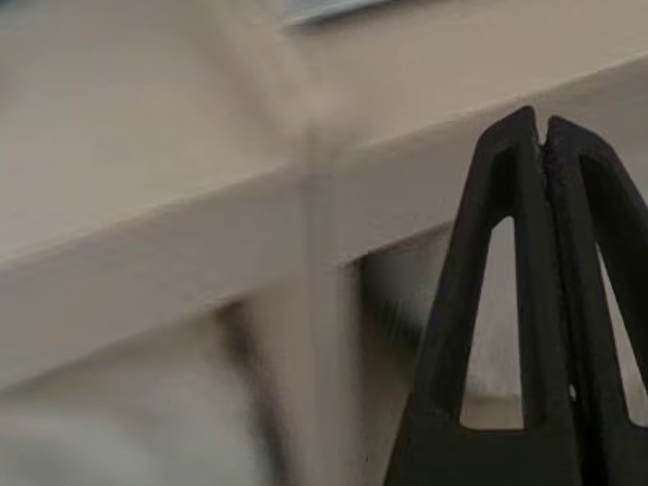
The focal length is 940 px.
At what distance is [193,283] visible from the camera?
1.759ft

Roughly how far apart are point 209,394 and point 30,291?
0.357 metres

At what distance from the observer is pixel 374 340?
3.295 feet

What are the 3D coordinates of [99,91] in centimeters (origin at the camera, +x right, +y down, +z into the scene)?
(-12.2, -8.5, 53.8)

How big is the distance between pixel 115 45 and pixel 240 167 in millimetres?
129

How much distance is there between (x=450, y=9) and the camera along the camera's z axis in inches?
22.92

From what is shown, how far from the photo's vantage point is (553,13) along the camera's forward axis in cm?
58.0

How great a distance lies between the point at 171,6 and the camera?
58.7cm

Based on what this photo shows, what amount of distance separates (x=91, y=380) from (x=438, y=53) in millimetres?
389

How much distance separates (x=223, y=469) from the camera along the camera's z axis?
84.3 cm

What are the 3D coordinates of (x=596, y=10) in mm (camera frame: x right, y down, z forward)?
(176, -150, 579)

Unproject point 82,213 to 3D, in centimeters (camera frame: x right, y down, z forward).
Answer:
(-11.5, -1.6, 48.0)

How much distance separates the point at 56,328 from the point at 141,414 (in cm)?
29.6

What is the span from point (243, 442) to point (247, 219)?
37.9 centimetres

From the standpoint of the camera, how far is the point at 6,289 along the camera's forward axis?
475 millimetres

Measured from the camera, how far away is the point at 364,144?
1.660 feet

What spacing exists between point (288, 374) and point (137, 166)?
10.85 inches

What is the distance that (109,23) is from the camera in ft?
1.899
